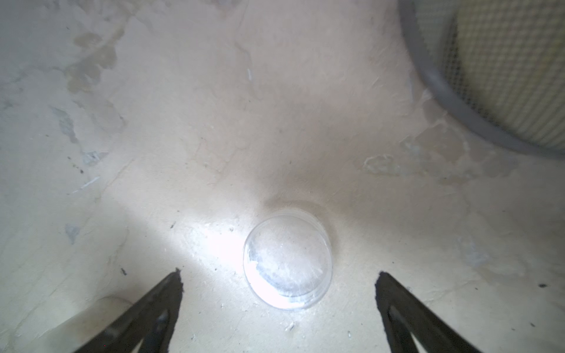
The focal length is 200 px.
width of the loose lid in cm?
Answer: ~7.0 cm.
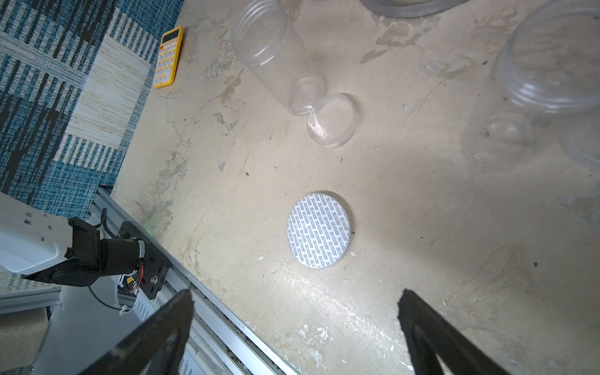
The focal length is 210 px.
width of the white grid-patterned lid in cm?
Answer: ~8.2 cm.
